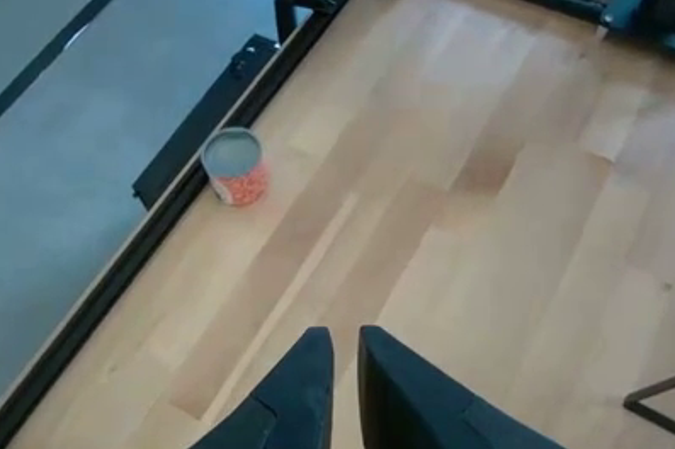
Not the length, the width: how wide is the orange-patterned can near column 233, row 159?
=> 6.1 centimetres
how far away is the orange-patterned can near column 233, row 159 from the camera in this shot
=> 58.0 centimetres
